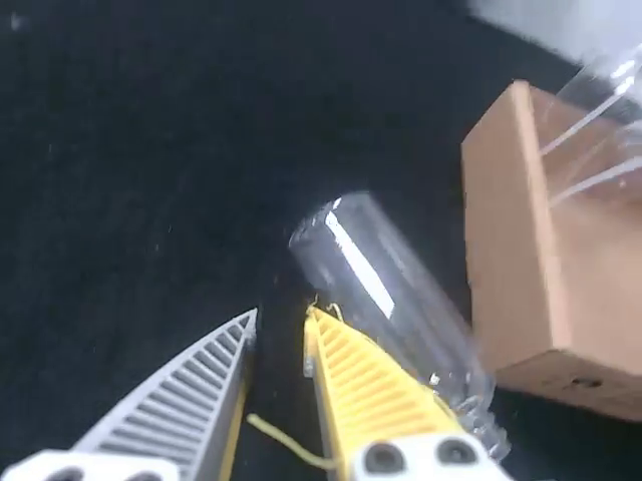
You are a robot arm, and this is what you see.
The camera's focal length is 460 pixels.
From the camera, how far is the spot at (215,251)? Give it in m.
0.198 metres
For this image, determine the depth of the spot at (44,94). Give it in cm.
20.9 centimetres
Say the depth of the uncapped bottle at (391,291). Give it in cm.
17.3 centimetres
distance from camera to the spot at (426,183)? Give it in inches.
10.1 inches
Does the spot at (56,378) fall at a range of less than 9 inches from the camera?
Yes
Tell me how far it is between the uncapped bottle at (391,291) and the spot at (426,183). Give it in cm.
10.3 centimetres
